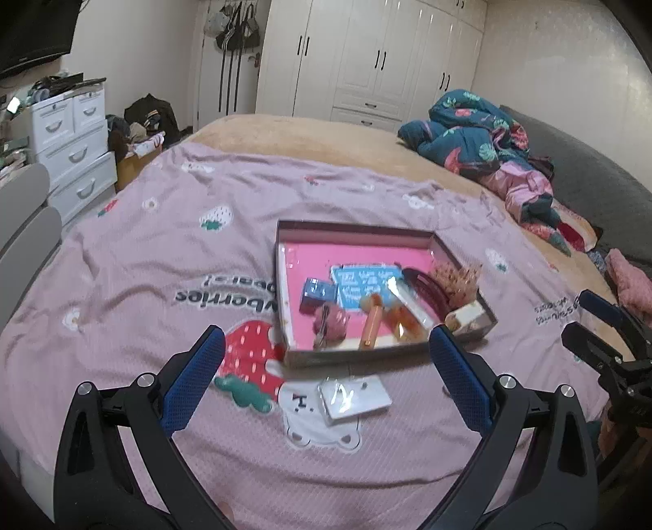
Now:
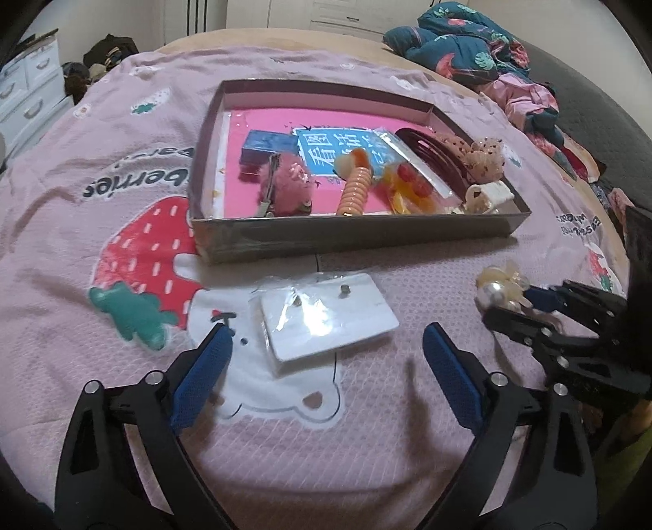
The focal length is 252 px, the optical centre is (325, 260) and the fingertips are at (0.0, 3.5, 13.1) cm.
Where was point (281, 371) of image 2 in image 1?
[332, 424]
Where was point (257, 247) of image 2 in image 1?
[318, 362]
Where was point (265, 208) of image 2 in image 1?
[320, 337]
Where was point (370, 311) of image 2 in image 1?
[377, 396]
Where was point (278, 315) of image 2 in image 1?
[331, 398]
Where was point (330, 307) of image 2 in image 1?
[357, 394]
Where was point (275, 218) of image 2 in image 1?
[331, 351]
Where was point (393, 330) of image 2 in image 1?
[389, 406]
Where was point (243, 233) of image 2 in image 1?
[313, 356]
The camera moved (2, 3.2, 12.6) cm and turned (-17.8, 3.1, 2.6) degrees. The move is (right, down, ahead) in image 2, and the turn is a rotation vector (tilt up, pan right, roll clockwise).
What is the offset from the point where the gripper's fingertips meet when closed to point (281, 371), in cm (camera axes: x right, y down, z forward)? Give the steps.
In image 1: (332, 424)
Lens distortion: too large to triangulate
Depth by eye ≈ 11.1 cm
Right of the camera ≈ -2.1 cm
Down from the camera ≈ 5.3 cm
From the fingertips = (right, down, depth) - fingertips = (-2.1, 5.3, 11.1) - (0.0, 3.5, 13.1) = (-2.1, 1.8, -2.0) cm
Would the fingertips close on that exact spot? maybe
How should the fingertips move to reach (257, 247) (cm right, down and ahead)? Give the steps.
In image 1: (318, 362)
Lens distortion: small
With the camera's turn undone = (318, 362) rotated by (17.8, -3.1, -2.6) degrees = (308, 279)
Parallax in x = 308 - 257 = 51 px
Pixels from centre = 308 - 325 = -17 px
Depth = (focal length · move right - pixels from centre · move ahead) / parallax = (252 · 2 - (-17) · 12.6) / 51 = (504 - (-214.2)) / 51 = 718.2 / 51 = 14.1 cm
Right of the camera = (x - centre x) · depth / focal length = (257 - 325) · 14.1 / 252 = -3.8 cm
Down from the camera = (y - centre y) · depth / focal length = (247 - 260) · 14.1 / 252 = -0.7 cm
From the fingertips = (right, down, depth) - fingertips = (-3.8, -0.7, 14.1) - (0.0, 3.5, 13.1) = (-3.8, -4.2, 1.0) cm
Would the fingertips close on that exact spot? no
